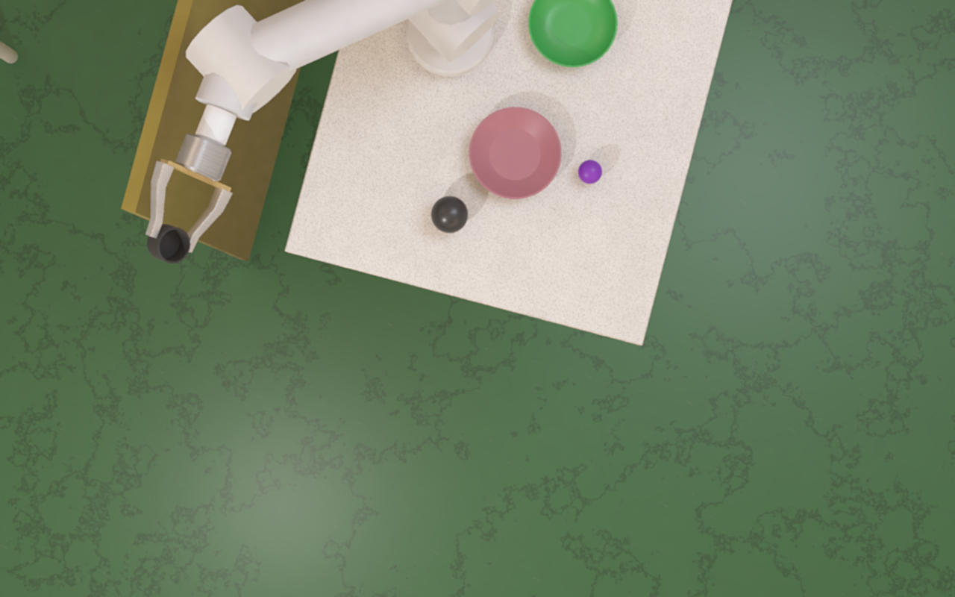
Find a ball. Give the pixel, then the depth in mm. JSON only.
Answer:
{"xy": [449, 214], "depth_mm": 2522}

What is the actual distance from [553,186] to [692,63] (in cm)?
28.4

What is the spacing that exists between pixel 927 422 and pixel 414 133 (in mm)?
1435

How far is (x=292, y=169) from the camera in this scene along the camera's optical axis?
3.479m

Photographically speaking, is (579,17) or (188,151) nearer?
(188,151)

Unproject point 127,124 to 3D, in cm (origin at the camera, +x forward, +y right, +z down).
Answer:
(348.2, -72.2, -36.0)

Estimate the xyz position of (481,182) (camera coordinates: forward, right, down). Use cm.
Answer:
(255.7, 0.6, -17.6)

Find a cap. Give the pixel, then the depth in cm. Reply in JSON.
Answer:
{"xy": [169, 244], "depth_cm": 229.0}

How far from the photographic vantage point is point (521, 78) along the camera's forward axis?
2587 millimetres

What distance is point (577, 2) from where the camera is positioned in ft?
8.487

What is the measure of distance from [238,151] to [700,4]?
0.899 meters

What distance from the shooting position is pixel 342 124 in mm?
2585

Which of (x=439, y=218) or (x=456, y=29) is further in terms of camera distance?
(x=439, y=218)

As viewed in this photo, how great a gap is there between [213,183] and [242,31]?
20.8cm

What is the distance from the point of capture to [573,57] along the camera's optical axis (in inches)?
101.47

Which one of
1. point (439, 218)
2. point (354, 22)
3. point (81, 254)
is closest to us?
point (354, 22)

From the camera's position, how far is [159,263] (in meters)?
3.472

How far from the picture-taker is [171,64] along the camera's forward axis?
92.05 inches

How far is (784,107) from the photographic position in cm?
348.2
